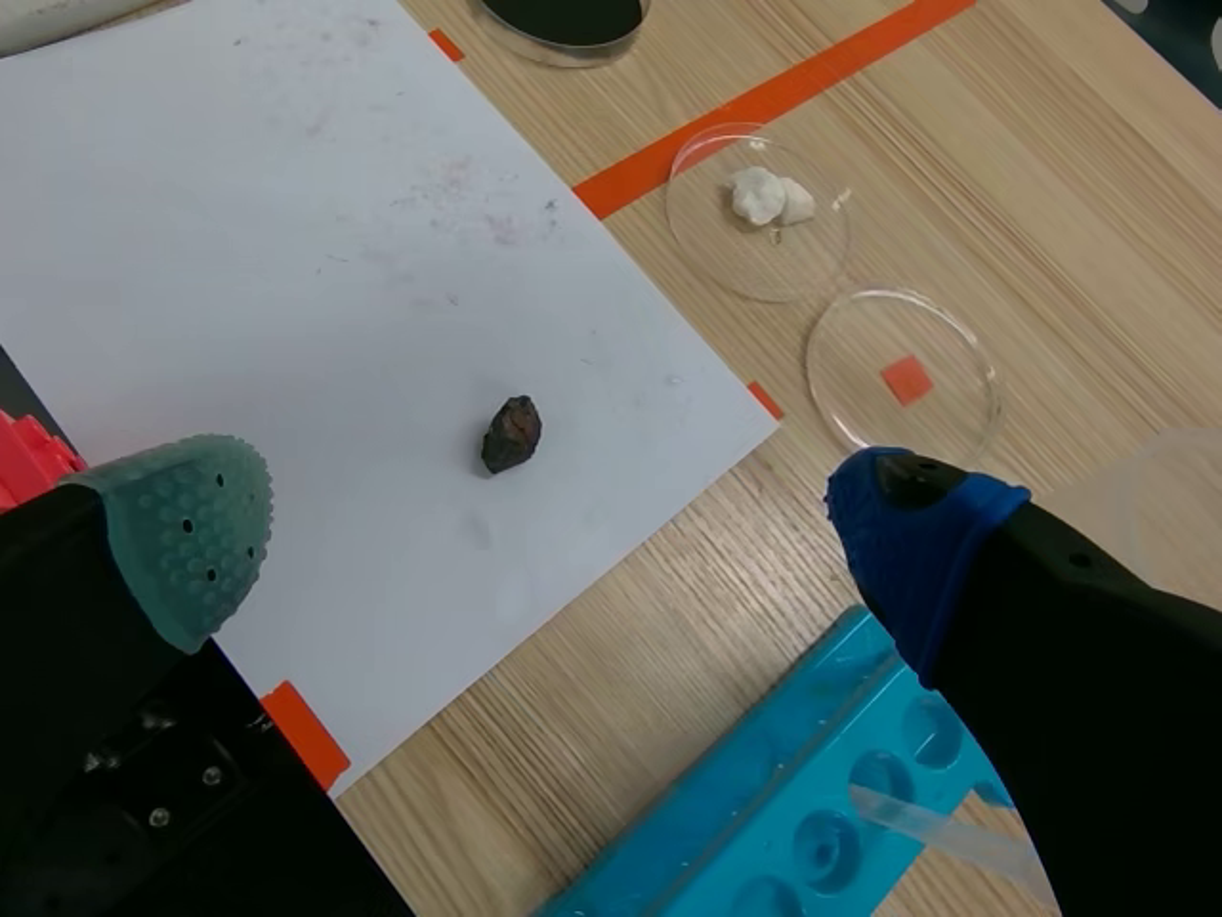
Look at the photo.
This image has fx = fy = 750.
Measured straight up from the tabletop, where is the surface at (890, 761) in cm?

2.0 cm

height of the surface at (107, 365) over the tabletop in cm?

0.0 cm

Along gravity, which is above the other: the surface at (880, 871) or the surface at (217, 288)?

the surface at (880, 871)

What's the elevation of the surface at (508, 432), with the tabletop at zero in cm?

2.0 cm

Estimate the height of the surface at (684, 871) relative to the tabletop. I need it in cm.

1.6 cm

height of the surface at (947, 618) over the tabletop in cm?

18.4 cm

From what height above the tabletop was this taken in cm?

26.8 cm

